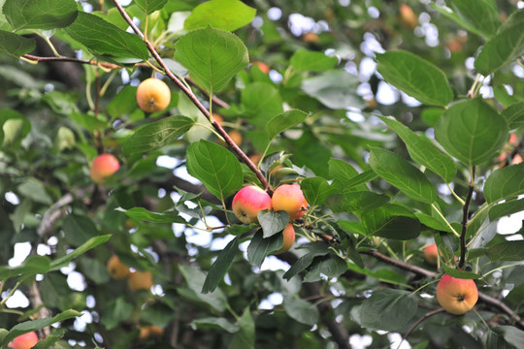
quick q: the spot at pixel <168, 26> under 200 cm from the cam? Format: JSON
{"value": true}

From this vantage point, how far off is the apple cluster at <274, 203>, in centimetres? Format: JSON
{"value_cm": 83.3}

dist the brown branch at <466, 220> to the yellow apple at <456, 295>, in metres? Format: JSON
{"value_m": 0.088}

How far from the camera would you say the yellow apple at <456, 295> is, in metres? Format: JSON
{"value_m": 0.847}

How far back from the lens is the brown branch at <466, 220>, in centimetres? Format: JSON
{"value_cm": 80.0}

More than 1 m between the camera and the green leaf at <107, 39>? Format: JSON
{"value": false}

